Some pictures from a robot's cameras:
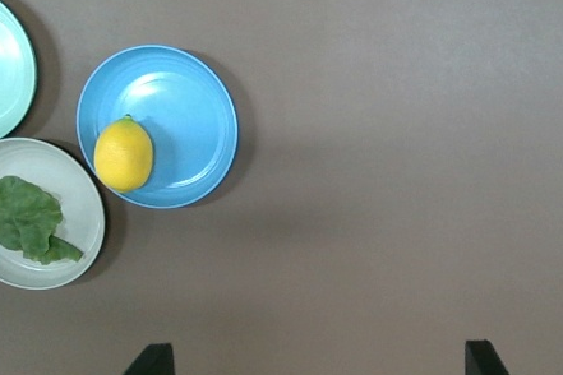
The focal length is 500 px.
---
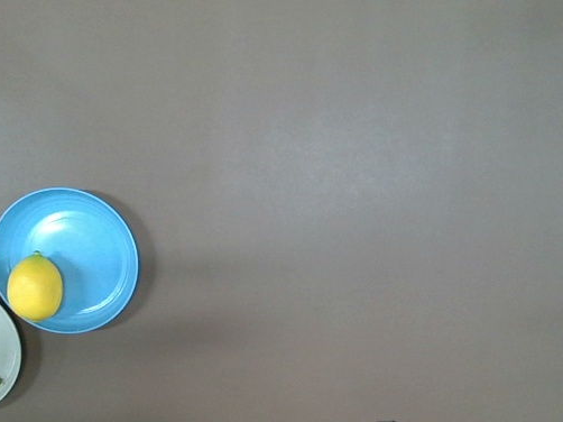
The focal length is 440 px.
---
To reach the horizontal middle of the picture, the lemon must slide right.
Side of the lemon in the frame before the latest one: left.
